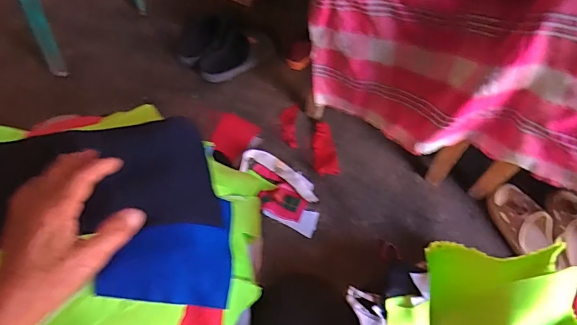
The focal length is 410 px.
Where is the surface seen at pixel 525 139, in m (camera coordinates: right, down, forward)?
(0.384, -0.037, 0.659)

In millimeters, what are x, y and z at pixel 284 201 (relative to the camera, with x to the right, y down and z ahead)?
(-8, 91, 935)

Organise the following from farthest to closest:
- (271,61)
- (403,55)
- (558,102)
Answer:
(271,61) > (403,55) > (558,102)

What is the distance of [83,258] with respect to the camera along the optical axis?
31.2 centimetres

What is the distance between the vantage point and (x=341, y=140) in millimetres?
1048

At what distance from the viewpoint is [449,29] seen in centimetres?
67.9

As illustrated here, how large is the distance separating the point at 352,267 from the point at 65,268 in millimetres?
657

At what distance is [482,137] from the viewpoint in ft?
2.410

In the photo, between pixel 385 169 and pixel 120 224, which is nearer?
pixel 120 224

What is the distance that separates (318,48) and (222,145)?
12.78 inches

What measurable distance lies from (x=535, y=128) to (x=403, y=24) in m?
0.281

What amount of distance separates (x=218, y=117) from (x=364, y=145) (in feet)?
1.262

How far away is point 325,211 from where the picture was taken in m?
0.937

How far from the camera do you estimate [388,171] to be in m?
1.019

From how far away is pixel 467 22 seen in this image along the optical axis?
65.1cm

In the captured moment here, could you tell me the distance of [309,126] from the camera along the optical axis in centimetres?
106.2

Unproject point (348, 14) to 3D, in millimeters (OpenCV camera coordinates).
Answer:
(116, -284, 781)

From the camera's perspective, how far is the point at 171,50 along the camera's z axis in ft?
3.820

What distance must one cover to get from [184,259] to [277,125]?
714 mm

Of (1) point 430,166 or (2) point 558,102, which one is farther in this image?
(1) point 430,166

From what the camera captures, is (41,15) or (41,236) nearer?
(41,236)

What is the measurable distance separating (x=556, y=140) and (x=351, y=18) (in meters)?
0.411

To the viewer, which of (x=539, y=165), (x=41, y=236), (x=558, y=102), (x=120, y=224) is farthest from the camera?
(x=539, y=165)
